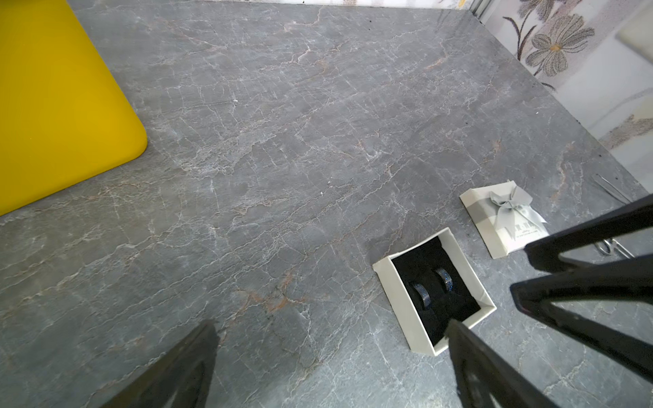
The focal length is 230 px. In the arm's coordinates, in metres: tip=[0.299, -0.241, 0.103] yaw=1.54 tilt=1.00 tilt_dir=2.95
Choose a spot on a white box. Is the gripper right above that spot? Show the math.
White box: pixel (409, 319)
Where the gripper would land: (302, 333)
Gap right in the image: about 0.083 m
Gap up in the image: about 0.009 m
Image right, in the arm's axes = (cos(yaw), sin(yaw)) = (cos(1.54), sin(1.54)) = (0.031, 1.000)
Image up, in the arm's axes = (-sin(yaw), cos(yaw)) = (-1.000, 0.031)
Move = gap right * image right + gap up * image up = 0.083 * (0.031, 1.000) + 0.009 * (-1.000, 0.031) = (-0.006, 0.083) m
Goal = tip + move = (0.299, -0.241) + (-0.006, 0.083) = (0.293, -0.158) m
Length of the move = sqrt((-0.006)^2 + 0.083^2) = 0.083 m
Lined up (within 0.02 m)? 0.083 >= 0.02, so no
